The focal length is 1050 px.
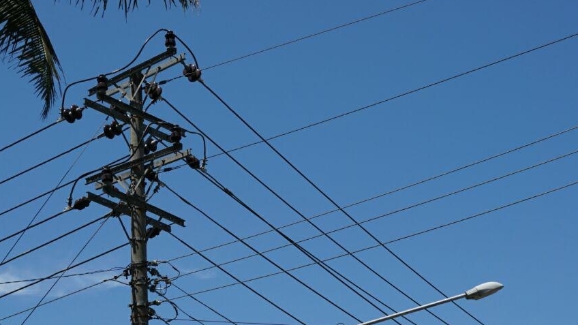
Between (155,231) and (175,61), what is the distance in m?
2.83

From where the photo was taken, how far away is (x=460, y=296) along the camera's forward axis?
18329mm

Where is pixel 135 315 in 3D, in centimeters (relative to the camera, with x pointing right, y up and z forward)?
(-232, -232, 1589)

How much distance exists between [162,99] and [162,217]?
2115mm

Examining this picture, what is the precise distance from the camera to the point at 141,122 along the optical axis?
17.2 meters

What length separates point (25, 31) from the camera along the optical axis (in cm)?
1907

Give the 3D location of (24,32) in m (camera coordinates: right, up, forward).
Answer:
(-4.81, 2.37, 19.07)

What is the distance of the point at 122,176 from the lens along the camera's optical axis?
16.9 m

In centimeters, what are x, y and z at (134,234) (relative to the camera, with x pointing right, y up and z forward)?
(-244, -113, 1656)

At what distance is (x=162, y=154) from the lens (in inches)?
668

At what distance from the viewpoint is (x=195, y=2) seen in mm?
18744

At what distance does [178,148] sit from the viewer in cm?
1693

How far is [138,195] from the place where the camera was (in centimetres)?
1673

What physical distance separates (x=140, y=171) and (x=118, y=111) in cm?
109

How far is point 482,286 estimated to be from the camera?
1822cm
